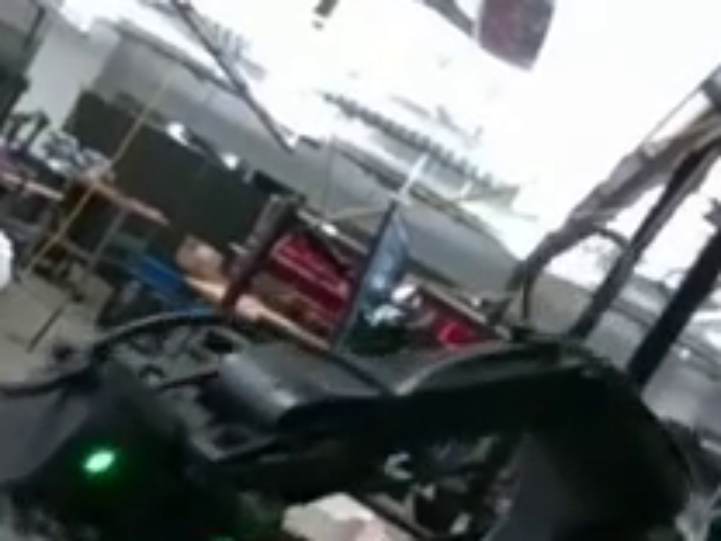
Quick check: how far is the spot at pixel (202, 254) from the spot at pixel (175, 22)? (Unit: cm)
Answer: 109.3 centimeters
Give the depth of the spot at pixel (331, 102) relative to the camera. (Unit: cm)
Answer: 538.0 centimeters
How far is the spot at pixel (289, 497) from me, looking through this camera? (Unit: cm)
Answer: 50.3 centimeters
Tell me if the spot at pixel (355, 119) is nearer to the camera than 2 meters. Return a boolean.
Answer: False
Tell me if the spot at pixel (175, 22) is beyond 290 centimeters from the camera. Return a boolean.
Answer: True
